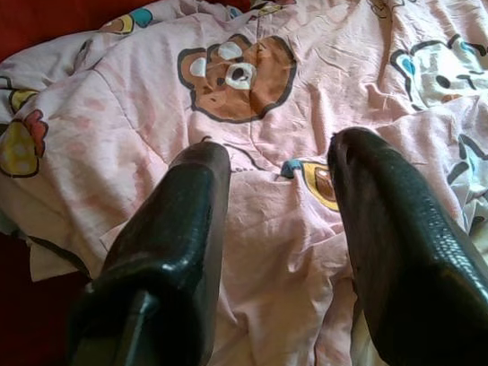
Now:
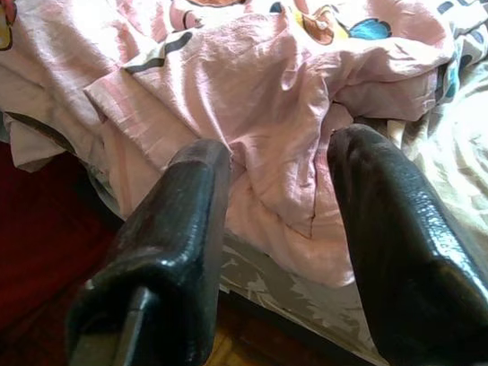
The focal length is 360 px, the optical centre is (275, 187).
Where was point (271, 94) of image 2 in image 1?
[277, 267]
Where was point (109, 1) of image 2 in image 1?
[132, 121]
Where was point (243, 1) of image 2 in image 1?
[262, 117]
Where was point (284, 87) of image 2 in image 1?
[291, 269]
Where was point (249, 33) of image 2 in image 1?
[260, 206]
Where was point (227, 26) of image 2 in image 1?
[239, 190]
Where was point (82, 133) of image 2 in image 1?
[95, 262]
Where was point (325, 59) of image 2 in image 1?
[331, 254]
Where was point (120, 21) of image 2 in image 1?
[140, 154]
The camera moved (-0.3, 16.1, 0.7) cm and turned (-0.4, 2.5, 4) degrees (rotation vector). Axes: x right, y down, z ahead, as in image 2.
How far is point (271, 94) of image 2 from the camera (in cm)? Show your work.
Match in image 1: (277, 267)
Lens distortion: small
Corrected for the turn = (277, 267) rotated by (0.4, -2.5, -4) degrees = (267, 265)
Shift in y = 265 - 94 = 171 px
Pixels from centre = 265 - 187 = 78 px
Depth = (focal length × move down - pixels from centre × move ahead) / shift = (360 × 16.1 - 78 × 0.7) / 171 = (5796 - 54.6) / 171 = 5741.4 / 171 = 33.6 cm
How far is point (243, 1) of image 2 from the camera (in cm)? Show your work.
Match in image 1: (262, 117)
Lens distortion: small
Corrected for the turn = (262, 117) rotated by (0.4, -2.5, -4) degrees = (241, 116)
Shift in y = 116 - 1 = 115 px
Pixels from centre = 116 - 187 = -71 px
Depth = (focal length × move down - pixels from centre × move ahead) / shift = (360 × 16.1 - (-71) × 0.7) / 115 = (5796 - (-49.7)) / 115 = 5845.7 / 115 = 50.8 cm
